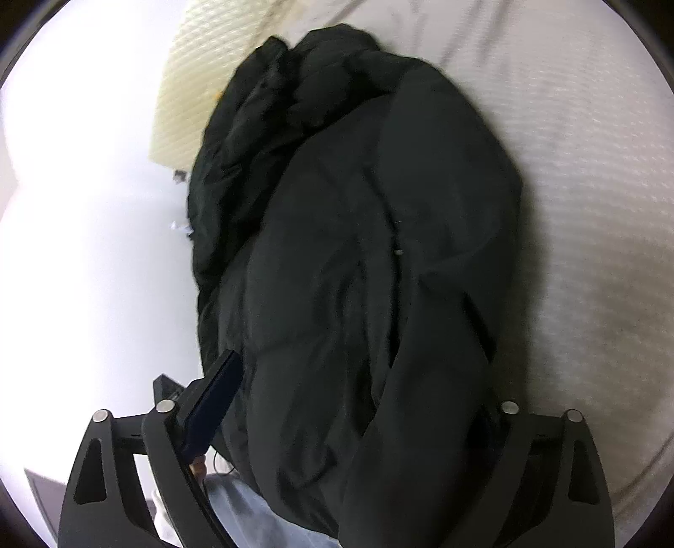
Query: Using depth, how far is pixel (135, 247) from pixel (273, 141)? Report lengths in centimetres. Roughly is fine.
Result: Around 166 centimeters.
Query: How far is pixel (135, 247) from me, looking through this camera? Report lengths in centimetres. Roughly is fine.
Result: Around 132 centimeters.
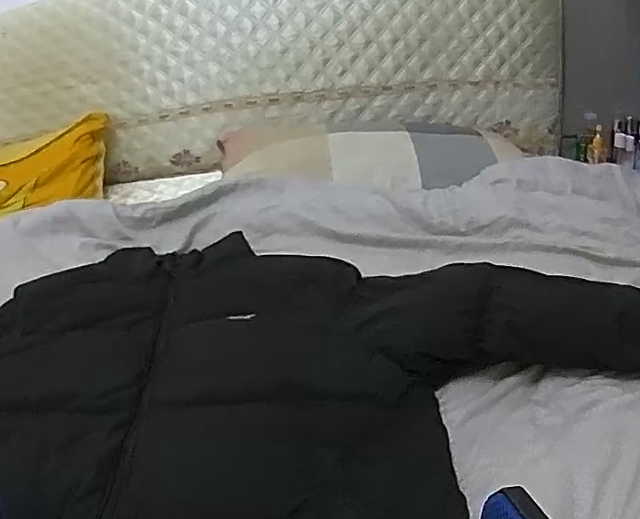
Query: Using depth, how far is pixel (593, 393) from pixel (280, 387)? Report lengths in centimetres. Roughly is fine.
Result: Around 34 centimeters.
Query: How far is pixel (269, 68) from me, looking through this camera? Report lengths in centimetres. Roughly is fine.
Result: Around 129 centimeters.
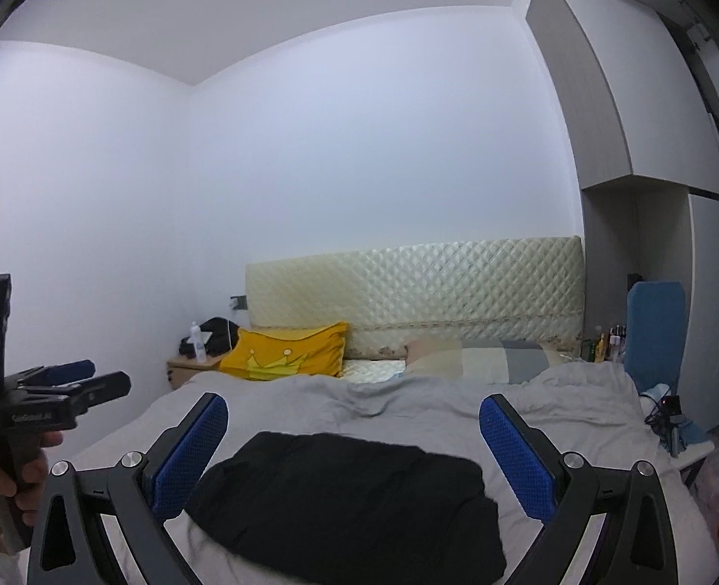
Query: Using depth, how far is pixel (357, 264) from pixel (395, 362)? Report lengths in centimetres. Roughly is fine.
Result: Around 48 centimeters.
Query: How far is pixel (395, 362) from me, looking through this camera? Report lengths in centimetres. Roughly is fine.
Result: Around 135 centimeters.
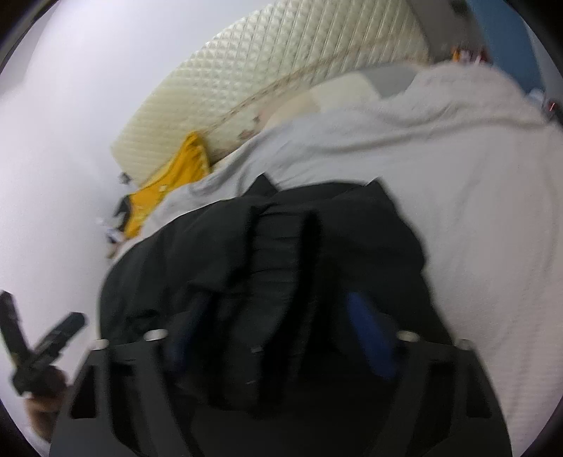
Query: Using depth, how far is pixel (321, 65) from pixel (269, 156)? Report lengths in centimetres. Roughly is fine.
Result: Around 55 centimeters.
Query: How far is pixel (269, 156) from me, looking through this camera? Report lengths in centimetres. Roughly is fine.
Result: Around 46 centimeters.
